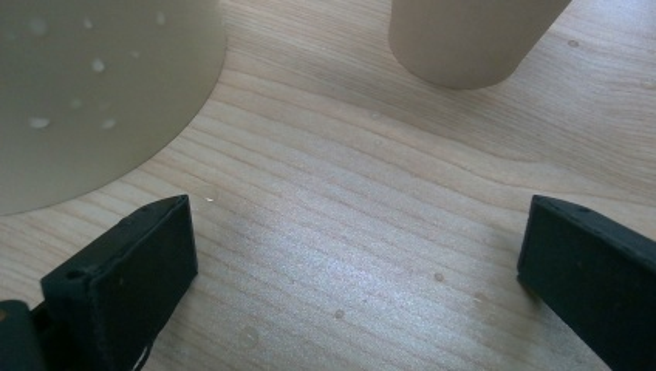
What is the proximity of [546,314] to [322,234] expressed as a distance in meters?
0.066

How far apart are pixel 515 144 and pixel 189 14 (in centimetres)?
11.5

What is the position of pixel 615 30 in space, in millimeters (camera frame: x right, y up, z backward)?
(122, 66, -141)

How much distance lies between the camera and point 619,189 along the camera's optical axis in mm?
108

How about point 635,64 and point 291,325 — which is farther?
point 635,64

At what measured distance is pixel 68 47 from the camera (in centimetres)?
7.3

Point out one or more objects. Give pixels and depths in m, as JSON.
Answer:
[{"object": "beige bowl", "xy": [93, 93], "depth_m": 0.083}, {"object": "paper cup", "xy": [468, 39], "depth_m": 0.105}]

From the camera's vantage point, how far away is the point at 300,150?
0.115 metres

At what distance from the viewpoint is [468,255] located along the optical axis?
99mm

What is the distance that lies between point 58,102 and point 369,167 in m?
0.085

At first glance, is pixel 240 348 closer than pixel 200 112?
Yes

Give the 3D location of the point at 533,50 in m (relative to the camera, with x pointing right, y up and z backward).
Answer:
(0.084, 0.056, -0.136)

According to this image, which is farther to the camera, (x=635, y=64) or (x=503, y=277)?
(x=635, y=64)

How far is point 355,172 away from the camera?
111mm

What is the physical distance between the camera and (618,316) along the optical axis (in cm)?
6.2

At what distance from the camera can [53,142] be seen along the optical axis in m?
0.084

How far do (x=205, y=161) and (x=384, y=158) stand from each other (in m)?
0.060

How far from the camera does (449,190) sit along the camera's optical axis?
0.108 metres
